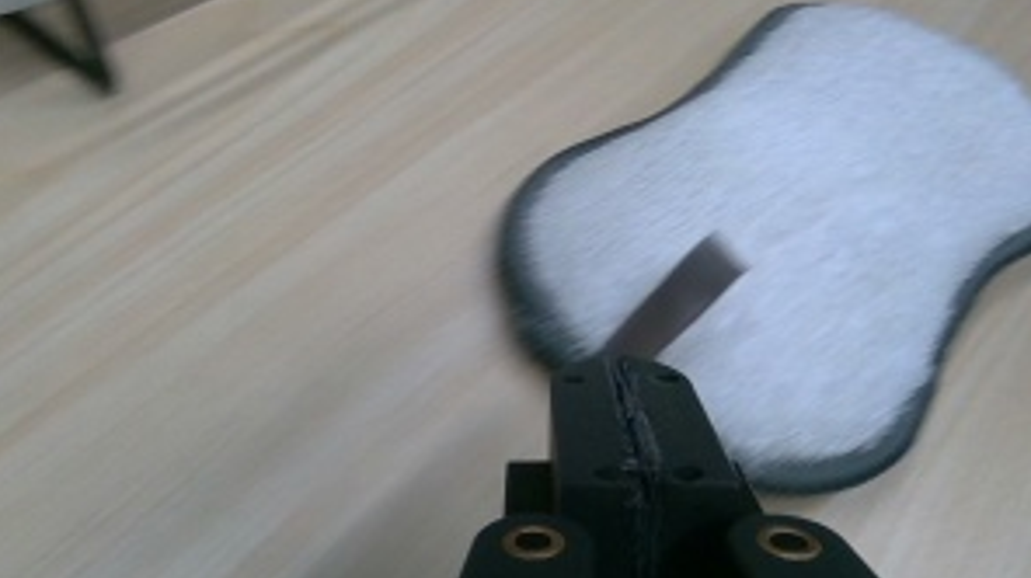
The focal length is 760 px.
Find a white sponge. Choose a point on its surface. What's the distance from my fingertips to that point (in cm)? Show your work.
Where the fingertips would meet: at (611, 419), depth ≈ 11.4 cm
White sponge: at (862, 154), depth ≈ 19.6 cm
Ahead = object depth - fingertip depth = 19.6 - 11.4 = 8.2 cm
Right of the fingertips ≈ 7.2 cm
Down from the fingertips ≈ -6.3 cm
Straight-line distance = sqrt(ahead^2 + right^2 + down^2) = sqrt(8.2^2 + 7.2^2 + (-6.3)^2) = 12.6 cm
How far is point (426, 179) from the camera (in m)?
0.180
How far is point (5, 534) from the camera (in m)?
0.126
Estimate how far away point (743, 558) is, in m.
0.068
